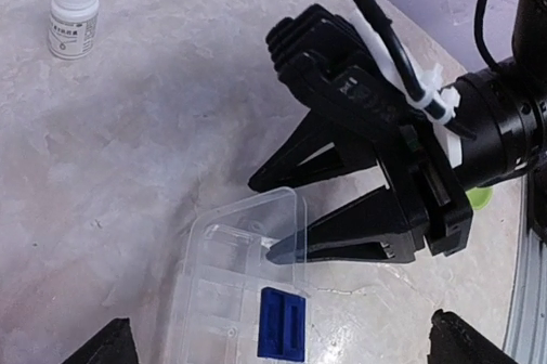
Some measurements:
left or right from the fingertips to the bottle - left
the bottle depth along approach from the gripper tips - 161 millimeters
